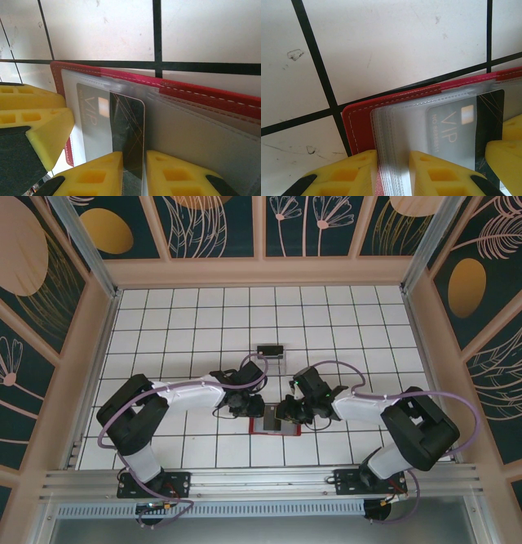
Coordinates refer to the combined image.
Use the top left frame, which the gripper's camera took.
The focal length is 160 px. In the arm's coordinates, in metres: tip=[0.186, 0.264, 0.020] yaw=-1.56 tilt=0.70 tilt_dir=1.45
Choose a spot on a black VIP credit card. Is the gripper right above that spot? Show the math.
Black VIP credit card: at (126, 130)
Spot straight below the gripper: (134, 159)
Offset right in the image ≈ -0.004 m
Offset up in the image ≈ 0.018 m
Image right, in the arm's axes = (cos(yaw), sin(yaw)) = (cos(-1.56), sin(-1.56)) = (0.011, -1.000)
Image up, in the arm's axes = (-sin(yaw), cos(yaw)) = (1.000, 0.011)
Move = offset right × image right + offset up × image up = -0.004 × (0.011, -1.000) + 0.018 × (1.000, 0.011) = (0.018, 0.004) m
Target = tip + move = (0.186, 0.264) + (0.018, 0.004) = (0.204, 0.268) m
Length of the move = √(0.018² + 0.004²) = 0.018 m
Lined up (within 0.02 m)? 0.018 < 0.02, so yes
